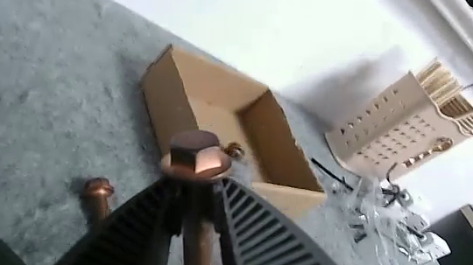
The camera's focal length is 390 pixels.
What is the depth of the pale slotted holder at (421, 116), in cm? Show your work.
Actual size ≈ 20.1 cm
Edge pixels: (348, 169), (461, 89)
Size in pixels = √((461 − 348)² + (169 − 89)²) = 138 px
Depth = focal length × actual size / size in pixels = 390 × 20.1 / 138 = 56.8 cm
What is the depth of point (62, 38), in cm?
34.8
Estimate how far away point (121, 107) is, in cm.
34.1
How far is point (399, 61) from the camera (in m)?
0.64
